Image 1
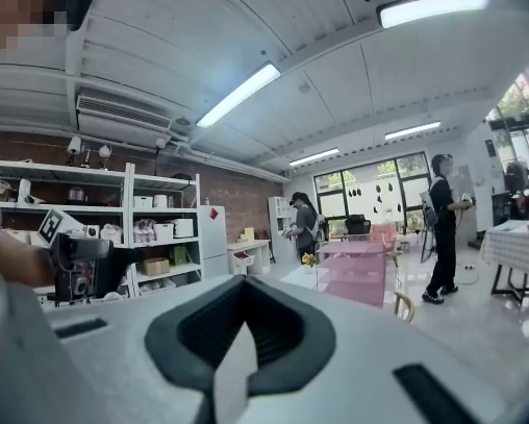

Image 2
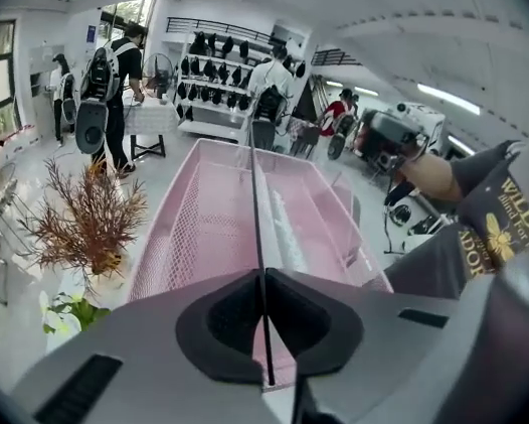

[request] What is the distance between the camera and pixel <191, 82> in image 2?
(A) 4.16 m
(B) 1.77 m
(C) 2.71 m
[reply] B
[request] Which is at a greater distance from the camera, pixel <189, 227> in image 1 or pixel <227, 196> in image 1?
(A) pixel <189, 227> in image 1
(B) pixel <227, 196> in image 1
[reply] B
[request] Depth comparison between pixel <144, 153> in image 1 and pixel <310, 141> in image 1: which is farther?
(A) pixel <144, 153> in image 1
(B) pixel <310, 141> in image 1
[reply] B
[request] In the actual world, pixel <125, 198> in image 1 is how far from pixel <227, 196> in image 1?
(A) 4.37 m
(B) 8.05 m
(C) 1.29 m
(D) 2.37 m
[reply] D
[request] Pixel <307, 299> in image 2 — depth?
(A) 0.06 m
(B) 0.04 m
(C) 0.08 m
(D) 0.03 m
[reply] C
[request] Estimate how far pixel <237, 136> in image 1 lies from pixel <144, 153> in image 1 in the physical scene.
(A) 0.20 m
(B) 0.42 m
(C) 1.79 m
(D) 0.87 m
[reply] C
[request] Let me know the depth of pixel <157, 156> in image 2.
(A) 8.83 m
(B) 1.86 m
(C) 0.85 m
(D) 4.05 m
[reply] B
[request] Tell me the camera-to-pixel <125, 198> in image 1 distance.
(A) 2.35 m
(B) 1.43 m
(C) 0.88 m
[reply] B
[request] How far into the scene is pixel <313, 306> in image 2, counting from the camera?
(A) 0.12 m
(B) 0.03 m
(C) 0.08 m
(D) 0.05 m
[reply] C
